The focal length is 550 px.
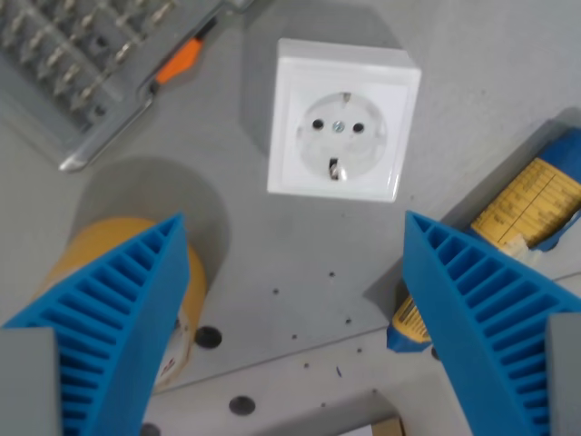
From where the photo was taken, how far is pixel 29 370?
0.286 ft

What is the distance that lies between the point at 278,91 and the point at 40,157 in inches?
5.68

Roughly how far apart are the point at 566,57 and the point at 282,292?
20.0cm

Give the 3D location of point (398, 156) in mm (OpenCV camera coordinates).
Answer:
(48, -30, 248)

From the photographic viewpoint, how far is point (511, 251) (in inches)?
11.37

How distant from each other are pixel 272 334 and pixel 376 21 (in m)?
0.196

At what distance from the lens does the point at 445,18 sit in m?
0.268

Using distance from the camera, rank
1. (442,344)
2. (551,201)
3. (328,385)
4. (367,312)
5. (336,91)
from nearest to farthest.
(442,344) → (336,91) → (551,201) → (367,312) → (328,385)

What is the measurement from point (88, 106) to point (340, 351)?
211 millimetres

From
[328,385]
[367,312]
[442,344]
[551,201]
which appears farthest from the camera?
[328,385]

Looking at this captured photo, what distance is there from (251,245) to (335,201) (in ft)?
0.184

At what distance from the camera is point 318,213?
12.34 inches

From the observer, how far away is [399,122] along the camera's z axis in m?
0.239

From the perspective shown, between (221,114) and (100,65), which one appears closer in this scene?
(100,65)

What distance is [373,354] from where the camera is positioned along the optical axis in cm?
36.0

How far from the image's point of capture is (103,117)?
0.883 ft

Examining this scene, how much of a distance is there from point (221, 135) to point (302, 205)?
0.060 meters

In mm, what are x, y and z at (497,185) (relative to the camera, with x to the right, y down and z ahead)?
(114, -21, 307)

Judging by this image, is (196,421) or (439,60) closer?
(439,60)

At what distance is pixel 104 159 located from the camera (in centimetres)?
29.7

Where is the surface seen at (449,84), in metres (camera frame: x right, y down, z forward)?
(0.080, -0.071, 0.282)

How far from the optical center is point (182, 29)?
0.813 feet
